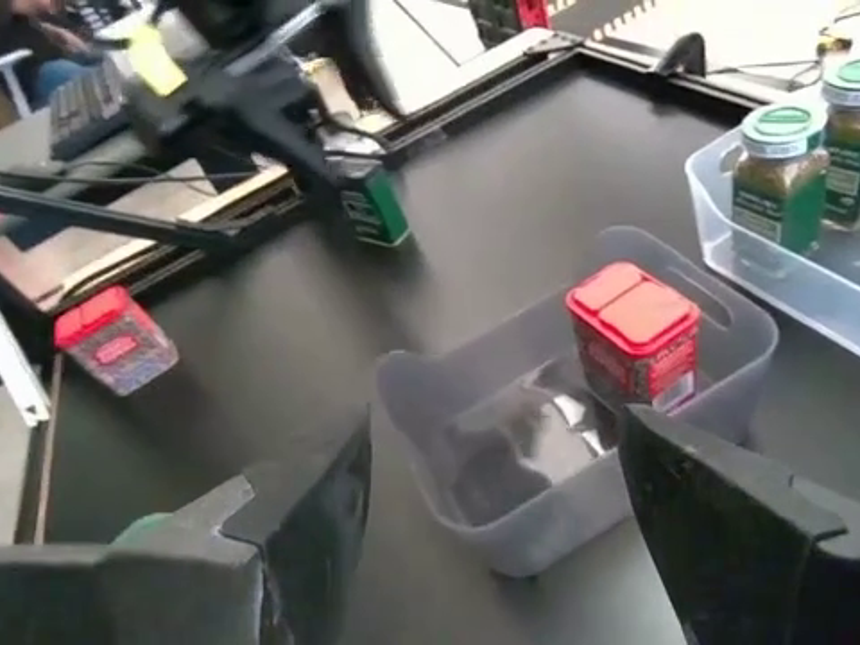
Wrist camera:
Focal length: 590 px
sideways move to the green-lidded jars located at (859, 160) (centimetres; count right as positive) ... 26
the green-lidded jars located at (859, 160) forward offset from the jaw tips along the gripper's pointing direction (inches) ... 12
